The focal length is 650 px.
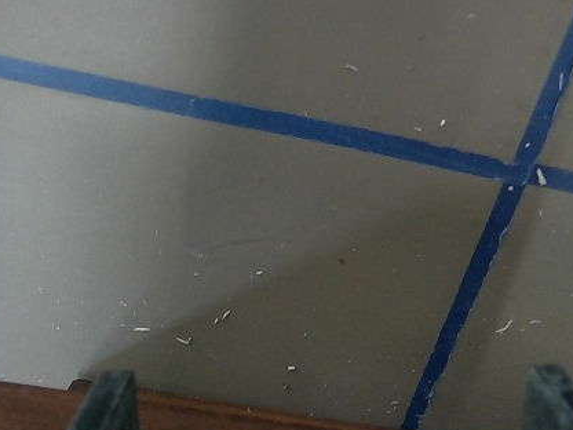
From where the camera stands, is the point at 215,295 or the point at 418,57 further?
the point at 215,295

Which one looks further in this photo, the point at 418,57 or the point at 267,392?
the point at 267,392

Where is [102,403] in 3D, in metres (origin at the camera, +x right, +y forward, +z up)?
(-0.036, 0.125, -0.037)

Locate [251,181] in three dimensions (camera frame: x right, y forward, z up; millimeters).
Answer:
(-15, 282, 15)

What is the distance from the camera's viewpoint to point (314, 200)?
0.934ft

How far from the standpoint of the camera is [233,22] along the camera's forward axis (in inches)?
9.84

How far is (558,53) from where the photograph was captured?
248mm

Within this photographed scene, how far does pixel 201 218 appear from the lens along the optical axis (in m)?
0.292

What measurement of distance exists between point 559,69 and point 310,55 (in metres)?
0.097

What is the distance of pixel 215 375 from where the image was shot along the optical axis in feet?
1.108

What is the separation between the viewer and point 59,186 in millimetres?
289

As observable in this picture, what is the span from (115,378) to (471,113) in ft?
0.602

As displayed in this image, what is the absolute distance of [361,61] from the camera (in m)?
0.254

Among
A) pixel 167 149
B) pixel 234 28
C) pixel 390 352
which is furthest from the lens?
pixel 390 352

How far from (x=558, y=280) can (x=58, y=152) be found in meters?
0.233

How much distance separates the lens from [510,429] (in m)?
0.344

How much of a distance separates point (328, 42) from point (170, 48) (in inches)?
2.47

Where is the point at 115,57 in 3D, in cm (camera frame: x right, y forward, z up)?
(-6.9, 25.9, 6.4)

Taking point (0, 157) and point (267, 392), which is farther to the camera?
point (267, 392)

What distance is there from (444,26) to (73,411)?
9.56 inches

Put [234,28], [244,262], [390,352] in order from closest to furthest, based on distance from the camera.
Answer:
[234,28]
[244,262]
[390,352]

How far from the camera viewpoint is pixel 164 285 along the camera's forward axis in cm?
31.2
